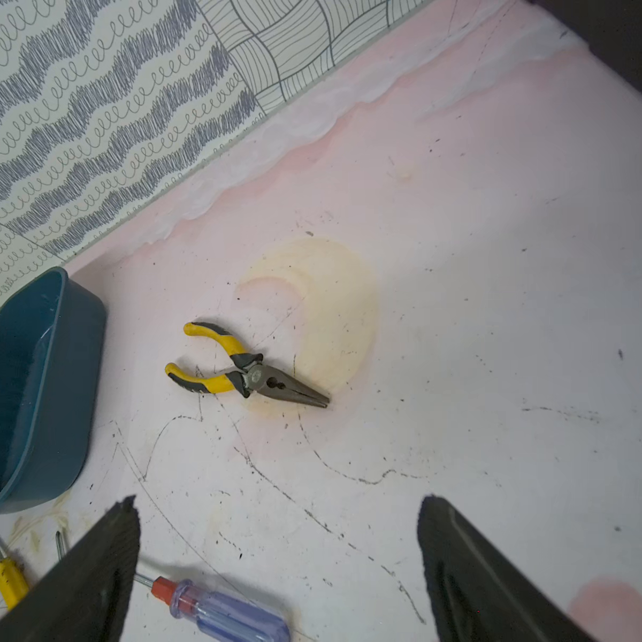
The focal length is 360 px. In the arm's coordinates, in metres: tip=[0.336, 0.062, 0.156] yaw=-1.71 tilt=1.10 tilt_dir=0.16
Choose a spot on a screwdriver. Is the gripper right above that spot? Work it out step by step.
Screwdriver: at (224, 616)
Going straight down, the gripper lands at: (405, 538)
Gap right in the image: about -0.111 m
Gap up in the image: about -0.038 m
Image right, in the arm's axes = (cos(yaw), sin(yaw)) = (cos(-1.71), sin(-1.71)) = (-0.139, -0.990)
Image up, in the arm's axes = (-sin(yaw), cos(yaw)) = (0.990, -0.139)
Move = gap right * image right + gap up * image up = -0.111 * (-0.139, -0.990) + (-0.038) * (0.990, -0.139) = (-0.022, 0.115) m
New position = tip + move = (0.336, 0.062) + (-0.022, 0.115) = (0.314, 0.177) m
Distance to move = sqrt((-0.022)^2 + 0.115^2) = 0.117 m
Lined up (within 0.02 m)? 0.117 >= 0.02, so no
